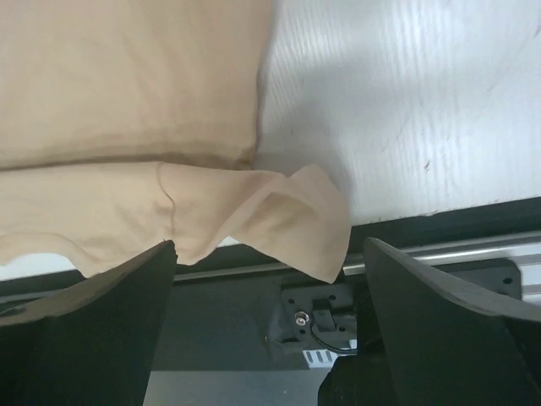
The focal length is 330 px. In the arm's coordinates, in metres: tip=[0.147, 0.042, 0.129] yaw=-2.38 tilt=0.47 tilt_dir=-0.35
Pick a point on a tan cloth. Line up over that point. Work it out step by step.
Tan cloth: pixel (119, 88)
Spot straight below the gripper: (299, 178)
Offset right in the picture ≈ -0.154 m
Offset up in the picture ≈ 0.053 m
Picture right, in the arm's axes = (cos(yaw), sin(yaw)) = (cos(-2.38), sin(-2.38)) = (-0.724, -0.690)
Picture up, in the arm's axes = (-sin(yaw), cos(yaw)) = (0.690, -0.724)
Move = offset right × picture right + offset up × picture up = -0.154 × (-0.724, -0.690) + 0.053 × (0.690, -0.724) = (0.148, 0.068) m
New position = tip + move = (0.147, 0.042) + (0.148, 0.068) = (0.295, 0.110) m
Distance to move = √(0.148² + 0.068²) = 0.163 m
Already lined up (within 0.02 m)? 0.163 ≥ 0.02, so no
